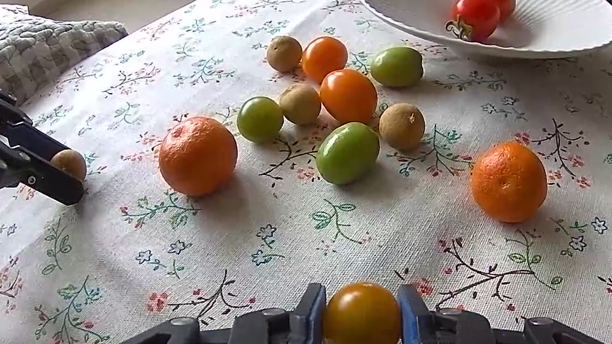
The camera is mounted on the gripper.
Query: How wide does the hand have to open to take the green fruit located at (350, 150)? Give it in cm.
Result: Around 3.4 centimeters
Query: Which one's further back, the green fruit located at (350, 150) or the white ribbed plate?
Result: The white ribbed plate
